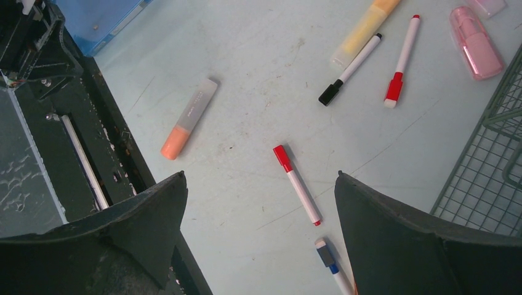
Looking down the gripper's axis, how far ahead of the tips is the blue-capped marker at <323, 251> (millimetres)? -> 16
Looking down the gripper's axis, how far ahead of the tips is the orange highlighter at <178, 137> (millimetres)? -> 147
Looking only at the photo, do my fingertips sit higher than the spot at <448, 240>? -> yes
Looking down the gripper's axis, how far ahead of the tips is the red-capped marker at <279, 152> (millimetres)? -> 116
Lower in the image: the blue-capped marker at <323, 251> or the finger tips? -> the blue-capped marker at <323, 251>
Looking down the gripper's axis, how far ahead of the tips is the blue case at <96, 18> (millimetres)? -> 327
